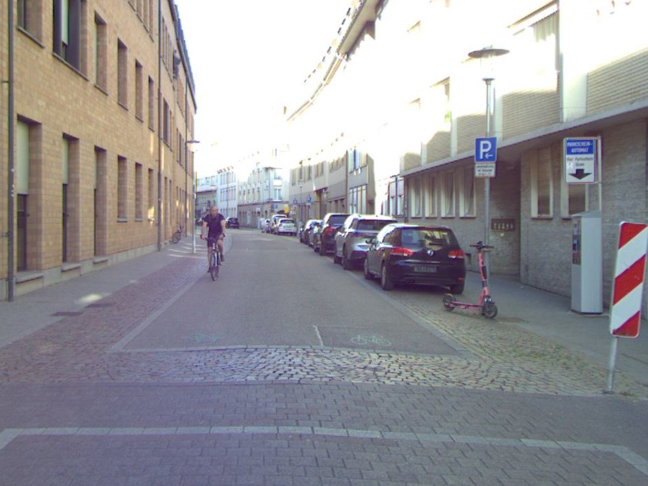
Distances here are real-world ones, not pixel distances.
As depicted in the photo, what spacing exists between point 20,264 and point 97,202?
6279mm

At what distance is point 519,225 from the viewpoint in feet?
56.8

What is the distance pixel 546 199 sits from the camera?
15.5 m

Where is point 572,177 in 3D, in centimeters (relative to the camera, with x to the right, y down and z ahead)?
(415, -109, 1236)

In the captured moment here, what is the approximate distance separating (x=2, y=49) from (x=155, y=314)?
622 cm

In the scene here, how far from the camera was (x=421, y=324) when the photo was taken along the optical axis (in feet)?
32.8

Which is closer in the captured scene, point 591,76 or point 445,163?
point 591,76

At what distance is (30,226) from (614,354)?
11468 mm

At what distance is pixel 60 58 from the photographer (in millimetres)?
15795

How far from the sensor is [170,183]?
4060 centimetres

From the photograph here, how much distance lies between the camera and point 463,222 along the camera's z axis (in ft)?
70.4

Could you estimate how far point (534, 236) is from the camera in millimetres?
16297

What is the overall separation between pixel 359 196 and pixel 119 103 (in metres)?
18.8

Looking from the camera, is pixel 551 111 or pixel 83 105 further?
pixel 83 105

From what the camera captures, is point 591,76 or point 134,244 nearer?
point 591,76

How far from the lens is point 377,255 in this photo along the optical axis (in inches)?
627

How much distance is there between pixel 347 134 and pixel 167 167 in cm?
1199

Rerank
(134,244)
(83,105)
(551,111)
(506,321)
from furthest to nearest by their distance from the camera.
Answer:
(134,244)
(83,105)
(551,111)
(506,321)

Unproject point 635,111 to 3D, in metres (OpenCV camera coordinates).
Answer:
(4.86, -2.04, 11.67)

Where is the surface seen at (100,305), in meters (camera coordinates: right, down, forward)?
(-3.93, 1.07, 11.56)

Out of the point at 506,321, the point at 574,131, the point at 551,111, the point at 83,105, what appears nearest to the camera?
the point at 506,321

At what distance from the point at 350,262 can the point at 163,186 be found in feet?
54.4

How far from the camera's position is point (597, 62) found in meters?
12.4
